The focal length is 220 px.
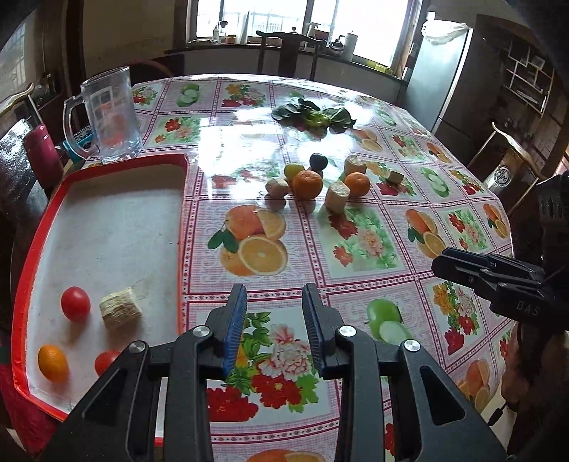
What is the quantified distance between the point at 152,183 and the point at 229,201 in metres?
0.109

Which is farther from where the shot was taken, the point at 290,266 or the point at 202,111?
the point at 202,111

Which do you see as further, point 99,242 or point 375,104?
point 375,104

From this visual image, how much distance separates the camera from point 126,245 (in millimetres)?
192

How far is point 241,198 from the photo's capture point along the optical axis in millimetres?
255

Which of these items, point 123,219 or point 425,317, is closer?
point 425,317

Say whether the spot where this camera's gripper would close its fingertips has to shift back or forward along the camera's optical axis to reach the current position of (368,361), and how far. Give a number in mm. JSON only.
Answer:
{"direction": "back", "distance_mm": 71}

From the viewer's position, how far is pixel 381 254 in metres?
0.230

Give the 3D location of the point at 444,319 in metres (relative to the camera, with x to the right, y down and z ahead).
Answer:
(0.199, 0.101, 0.183)

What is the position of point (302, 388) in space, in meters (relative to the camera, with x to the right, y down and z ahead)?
(0.022, 0.121, 0.138)

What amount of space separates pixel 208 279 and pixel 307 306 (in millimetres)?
113

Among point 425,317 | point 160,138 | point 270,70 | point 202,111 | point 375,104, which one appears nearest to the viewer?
point 425,317

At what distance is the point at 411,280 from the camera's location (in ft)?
0.698

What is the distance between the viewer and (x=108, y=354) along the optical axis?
107mm

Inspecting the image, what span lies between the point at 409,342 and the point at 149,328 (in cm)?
18.1

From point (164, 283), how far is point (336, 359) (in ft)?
0.532

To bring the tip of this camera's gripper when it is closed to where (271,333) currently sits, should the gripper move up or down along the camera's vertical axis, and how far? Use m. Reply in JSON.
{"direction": "down", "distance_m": 0.047}

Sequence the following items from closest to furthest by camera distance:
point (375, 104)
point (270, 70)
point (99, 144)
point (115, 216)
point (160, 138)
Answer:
1. point (115, 216)
2. point (99, 144)
3. point (160, 138)
4. point (375, 104)
5. point (270, 70)

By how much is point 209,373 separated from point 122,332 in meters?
0.135

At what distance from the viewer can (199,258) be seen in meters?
0.199

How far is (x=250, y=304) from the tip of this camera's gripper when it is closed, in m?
0.058

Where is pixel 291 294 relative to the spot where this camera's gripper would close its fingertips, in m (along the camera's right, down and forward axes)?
(0.016, 0.020, 0.058)

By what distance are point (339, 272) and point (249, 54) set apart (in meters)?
1.572

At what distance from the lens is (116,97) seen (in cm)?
20.4

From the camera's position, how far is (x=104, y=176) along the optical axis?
9.13 inches

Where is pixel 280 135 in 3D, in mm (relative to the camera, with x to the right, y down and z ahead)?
(13, -171, 359)

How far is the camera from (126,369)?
52 millimetres
